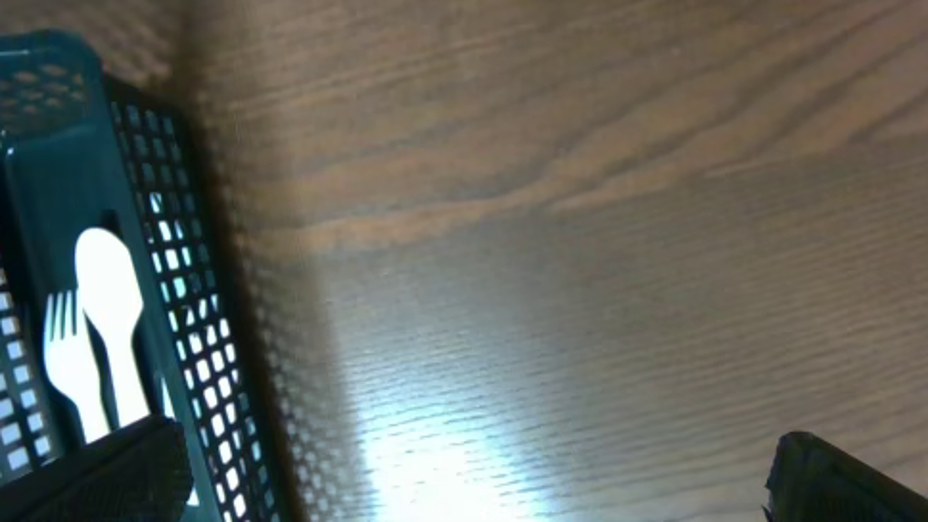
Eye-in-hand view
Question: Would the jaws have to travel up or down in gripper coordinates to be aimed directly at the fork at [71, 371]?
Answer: down

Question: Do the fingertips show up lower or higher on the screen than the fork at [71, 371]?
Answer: lower

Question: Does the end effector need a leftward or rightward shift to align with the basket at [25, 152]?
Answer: left

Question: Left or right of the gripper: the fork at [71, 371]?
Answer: left

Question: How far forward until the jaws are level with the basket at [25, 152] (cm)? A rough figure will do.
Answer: 23 cm

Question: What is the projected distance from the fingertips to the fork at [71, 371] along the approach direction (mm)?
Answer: 185 mm

